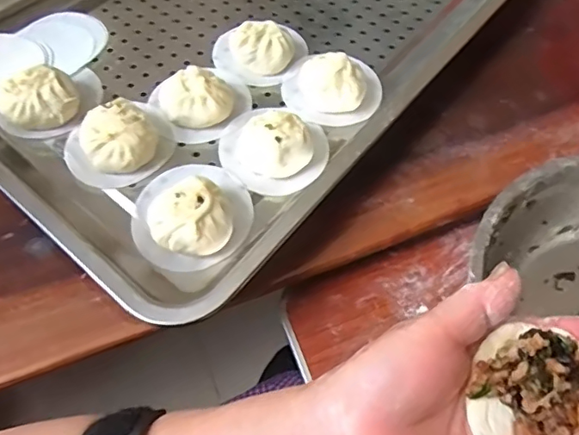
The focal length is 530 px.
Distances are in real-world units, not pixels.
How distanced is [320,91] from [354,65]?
0.118 ft

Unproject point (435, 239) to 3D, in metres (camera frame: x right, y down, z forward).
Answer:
(0.119, 0.016, 0.431)

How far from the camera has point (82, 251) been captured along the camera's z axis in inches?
13.47

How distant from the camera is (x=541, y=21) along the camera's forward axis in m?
0.507

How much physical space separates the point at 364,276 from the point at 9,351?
247 millimetres

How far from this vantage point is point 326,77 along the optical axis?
1.391ft

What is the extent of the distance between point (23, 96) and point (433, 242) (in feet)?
1.136

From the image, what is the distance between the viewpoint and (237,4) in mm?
515

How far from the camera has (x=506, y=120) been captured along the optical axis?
0.441 meters

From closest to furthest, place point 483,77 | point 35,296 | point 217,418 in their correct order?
point 217,418
point 35,296
point 483,77

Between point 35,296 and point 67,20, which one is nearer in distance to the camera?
point 35,296

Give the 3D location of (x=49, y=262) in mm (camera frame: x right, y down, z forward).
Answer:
(-167, 29, 382)

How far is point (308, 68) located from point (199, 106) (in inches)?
3.92

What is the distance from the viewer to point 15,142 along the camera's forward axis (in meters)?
0.436

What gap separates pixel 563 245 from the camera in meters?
0.411

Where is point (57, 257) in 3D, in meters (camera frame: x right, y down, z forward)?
(-0.162, 0.026, 0.384)

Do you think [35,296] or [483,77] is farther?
[483,77]

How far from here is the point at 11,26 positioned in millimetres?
473

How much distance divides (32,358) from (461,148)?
1.129ft

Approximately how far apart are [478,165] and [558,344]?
0.673 feet

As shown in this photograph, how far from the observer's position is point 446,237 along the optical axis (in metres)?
0.431

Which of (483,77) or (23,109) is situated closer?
(23,109)

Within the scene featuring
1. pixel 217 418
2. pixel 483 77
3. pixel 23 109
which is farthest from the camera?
pixel 483 77
